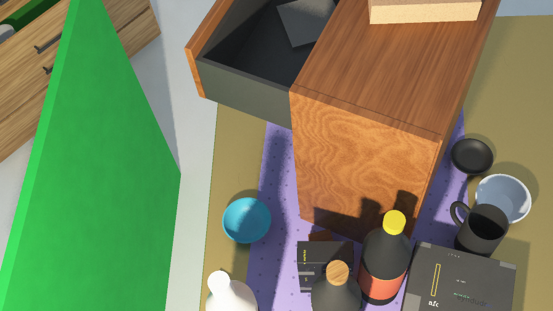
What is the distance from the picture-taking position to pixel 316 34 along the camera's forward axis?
991 mm

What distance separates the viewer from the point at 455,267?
102.2 centimetres

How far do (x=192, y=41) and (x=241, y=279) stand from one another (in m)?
0.469

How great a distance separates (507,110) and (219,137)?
1.984 feet

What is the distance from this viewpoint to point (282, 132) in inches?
49.33

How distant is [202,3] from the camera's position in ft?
8.281

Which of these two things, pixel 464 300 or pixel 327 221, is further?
pixel 327 221

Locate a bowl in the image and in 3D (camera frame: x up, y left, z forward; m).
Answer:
(471, 157), at (-0.003, -0.390, 1.189)

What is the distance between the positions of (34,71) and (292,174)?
1262 millimetres

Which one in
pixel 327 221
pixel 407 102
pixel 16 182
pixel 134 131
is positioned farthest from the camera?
pixel 16 182

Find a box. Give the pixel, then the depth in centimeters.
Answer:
(319, 259), 94.0 centimeters

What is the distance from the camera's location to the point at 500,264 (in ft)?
3.342

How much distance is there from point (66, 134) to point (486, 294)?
2.729 ft

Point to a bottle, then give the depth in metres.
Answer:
[384, 260], 0.886 metres

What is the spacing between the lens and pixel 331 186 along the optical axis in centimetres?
97.0

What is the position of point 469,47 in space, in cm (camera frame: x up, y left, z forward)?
(14.4, -25.9, 79.8)

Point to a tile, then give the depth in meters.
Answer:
(305,20), 1.007 meters

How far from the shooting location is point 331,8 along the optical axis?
1017 mm

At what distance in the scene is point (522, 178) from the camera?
1165mm

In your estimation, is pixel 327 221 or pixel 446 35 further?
pixel 327 221

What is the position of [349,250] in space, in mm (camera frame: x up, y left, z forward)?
(-151, -116, 944)
